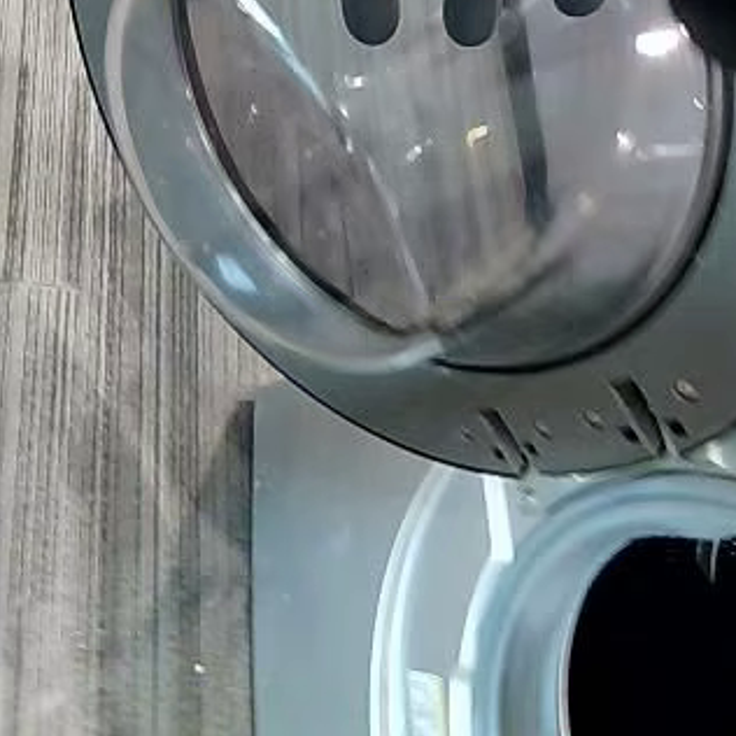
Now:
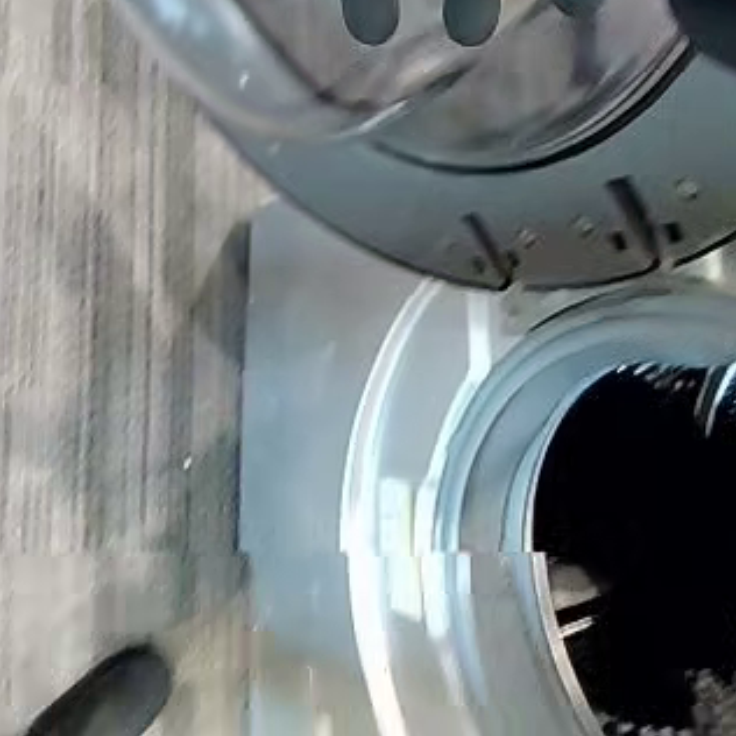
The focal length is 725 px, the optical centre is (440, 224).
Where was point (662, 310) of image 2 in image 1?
[672, 488]
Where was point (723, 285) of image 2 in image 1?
[724, 467]
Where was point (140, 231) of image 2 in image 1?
[147, 423]
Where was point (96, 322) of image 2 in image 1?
[106, 523]
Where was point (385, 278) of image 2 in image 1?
[401, 462]
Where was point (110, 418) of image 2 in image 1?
[120, 624]
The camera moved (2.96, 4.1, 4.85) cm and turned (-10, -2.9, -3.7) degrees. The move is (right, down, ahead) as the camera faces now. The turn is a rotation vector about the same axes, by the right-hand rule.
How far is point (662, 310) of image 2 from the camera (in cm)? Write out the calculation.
In image 1: (672, 488)
Lens distortion: small
With the camera's turn undone = (672, 488) rotated by (10, 2.9, 3.7) degrees = (688, 370)
Parallax in y = 370 − 310 = 60 px
Pixels from centre = 370 − 224 = 146 px
Depth = (focal length × move down − pixels from centre × move ahead) / parallax = (725 × 4.1 − 146 × 4.85) / 60 = (2972.5 − 708.1) / 60 = 2264.4 / 60 = 37.7 cm
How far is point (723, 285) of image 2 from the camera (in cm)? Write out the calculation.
In image 1: (724, 467)
Lens distortion: small
With the camera's turn undone = (724, 467) rotated by (10, 2.9, 3.7) degrees = (742, 354)
Parallax in y = 354 − 285 = 69 px
Pixels from centre = 354 − 224 = 130 px
Depth = (focal length × move down − pixels from centre × move ahead) / parallax = (725 × 4.1 − 130 × 4.85) / 69 = (2972.5 − 630.5) / 69 = 2342 / 69 = 33.9 cm
